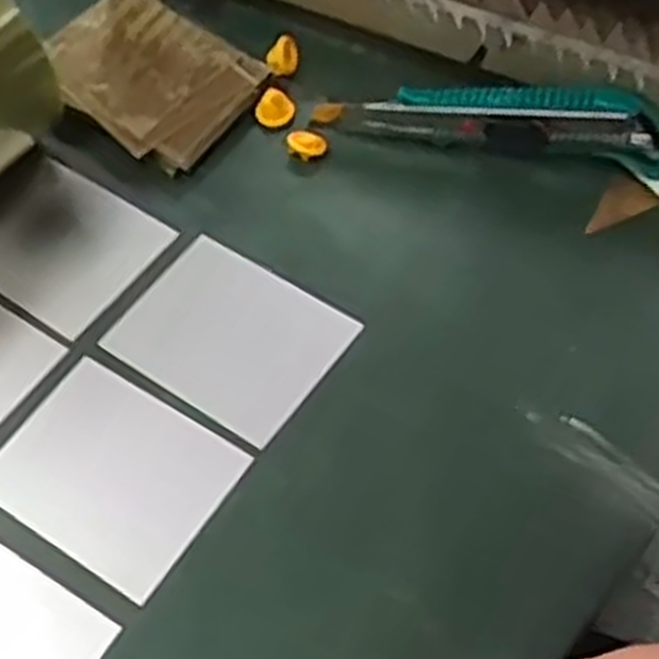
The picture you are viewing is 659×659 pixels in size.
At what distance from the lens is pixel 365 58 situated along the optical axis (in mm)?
578

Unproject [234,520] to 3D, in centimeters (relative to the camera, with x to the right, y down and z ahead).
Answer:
(-4.0, 8.0, 42.4)

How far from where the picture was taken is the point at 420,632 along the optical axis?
0.412 meters

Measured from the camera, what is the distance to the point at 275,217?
0.513 meters

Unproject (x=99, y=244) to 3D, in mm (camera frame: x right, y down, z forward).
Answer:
(-117, -43, 513)

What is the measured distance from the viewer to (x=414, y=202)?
1.706 feet

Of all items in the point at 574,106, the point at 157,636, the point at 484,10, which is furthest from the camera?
the point at 484,10

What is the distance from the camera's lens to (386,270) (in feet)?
1.617

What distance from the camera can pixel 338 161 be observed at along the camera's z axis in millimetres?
535

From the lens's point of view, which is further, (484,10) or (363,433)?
(484,10)

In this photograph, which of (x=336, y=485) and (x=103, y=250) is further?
(x=103, y=250)

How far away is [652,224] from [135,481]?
0.903ft

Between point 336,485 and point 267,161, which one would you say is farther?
point 267,161

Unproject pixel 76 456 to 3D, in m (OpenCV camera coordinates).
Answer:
(-0.114, 0.057, 0.454)

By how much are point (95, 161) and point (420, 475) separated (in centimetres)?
24.6

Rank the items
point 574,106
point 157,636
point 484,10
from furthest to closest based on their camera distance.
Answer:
point 484,10 > point 574,106 > point 157,636

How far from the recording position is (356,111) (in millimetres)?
534

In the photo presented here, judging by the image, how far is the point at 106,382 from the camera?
18.49 inches

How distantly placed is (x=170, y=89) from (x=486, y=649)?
0.337 metres

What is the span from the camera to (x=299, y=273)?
19.35 inches

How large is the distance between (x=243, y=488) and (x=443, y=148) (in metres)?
0.212

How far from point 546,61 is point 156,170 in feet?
0.672

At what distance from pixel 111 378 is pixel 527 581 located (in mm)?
206
